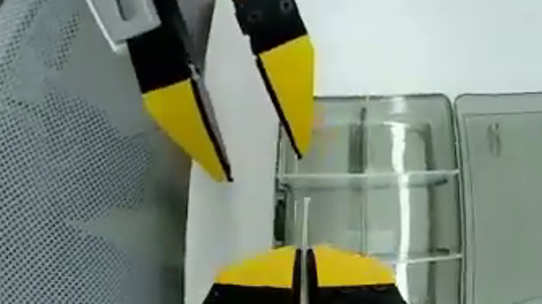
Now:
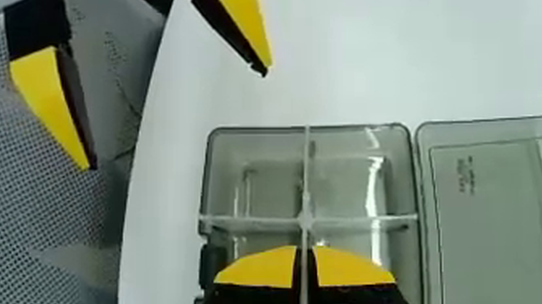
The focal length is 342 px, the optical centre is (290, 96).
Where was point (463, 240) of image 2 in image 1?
[490, 193]
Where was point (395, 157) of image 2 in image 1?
[437, 122]
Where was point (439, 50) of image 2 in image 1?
[469, 29]
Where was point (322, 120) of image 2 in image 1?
[372, 89]
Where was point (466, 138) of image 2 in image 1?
[495, 108]
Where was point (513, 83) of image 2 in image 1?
[532, 61]
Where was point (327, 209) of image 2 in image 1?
[378, 165]
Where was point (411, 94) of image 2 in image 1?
[446, 67]
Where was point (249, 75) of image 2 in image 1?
hidden
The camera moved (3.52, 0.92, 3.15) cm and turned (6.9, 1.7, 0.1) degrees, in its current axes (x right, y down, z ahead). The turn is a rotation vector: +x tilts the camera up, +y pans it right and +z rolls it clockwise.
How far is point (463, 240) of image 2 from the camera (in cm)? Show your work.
Match in image 1: (490, 193)
Lens distortion: too large to triangulate
Estimated depth ≈ 17.0 cm
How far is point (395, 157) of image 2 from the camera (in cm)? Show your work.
Match in image 1: (437, 122)
Lens distortion: too large to triangulate
Estimated depth ≈ 19.9 cm
